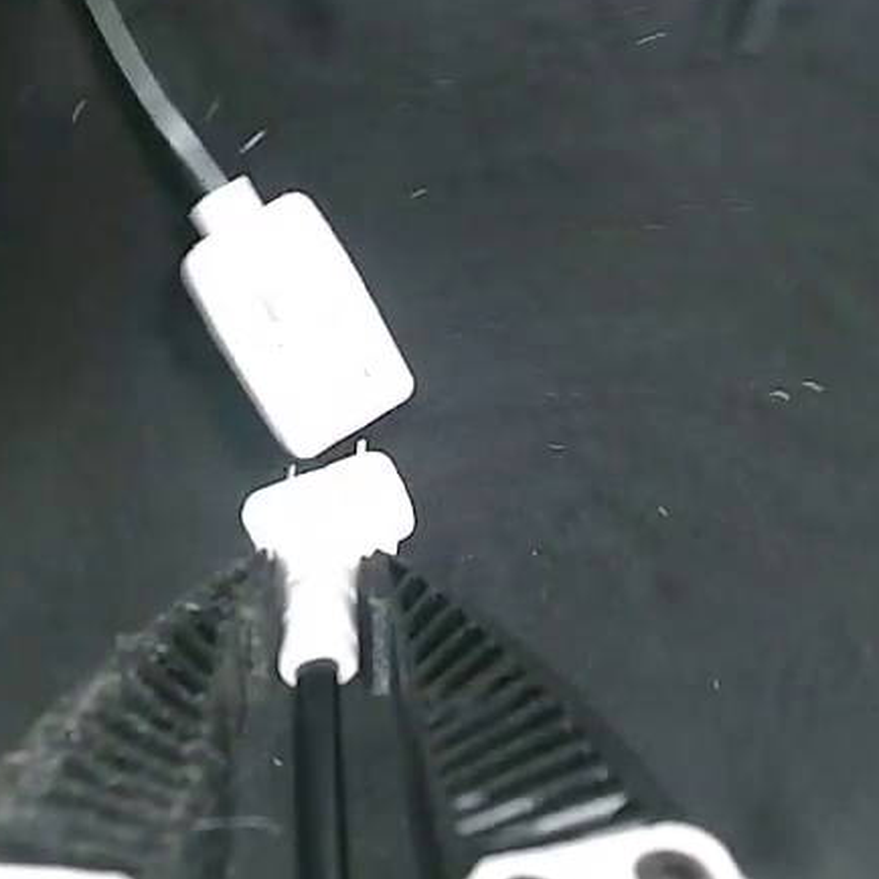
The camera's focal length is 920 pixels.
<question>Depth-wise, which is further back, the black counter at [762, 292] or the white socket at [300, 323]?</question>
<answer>The black counter.</answer>
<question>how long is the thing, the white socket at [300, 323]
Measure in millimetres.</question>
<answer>About 57 mm.</answer>
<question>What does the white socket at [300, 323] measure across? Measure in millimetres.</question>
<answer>About 33 mm.</answer>
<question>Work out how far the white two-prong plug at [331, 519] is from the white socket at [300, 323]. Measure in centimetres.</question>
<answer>About 6.5 cm.</answer>
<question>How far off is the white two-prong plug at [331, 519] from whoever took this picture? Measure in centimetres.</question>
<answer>About 13.8 cm.</answer>
